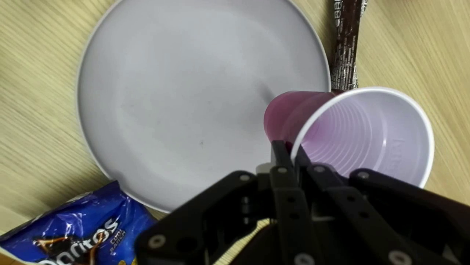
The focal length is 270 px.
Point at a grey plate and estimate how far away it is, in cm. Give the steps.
Location: (186, 58)
Opposite edges: (84, 135), (310, 27)
Span in the image = √((310 − 84)² + (135 − 27)²) = 250 px
Actual span ≈ 25.9 cm
Depth = focal length × actual span ÷ span in the image = 270 × 25.9 ÷ 250 = 28.0 cm
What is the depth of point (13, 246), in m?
0.244
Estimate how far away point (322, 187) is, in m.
0.111
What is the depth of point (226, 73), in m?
0.288
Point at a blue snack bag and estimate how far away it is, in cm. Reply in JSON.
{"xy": [83, 234], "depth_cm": 26.1}
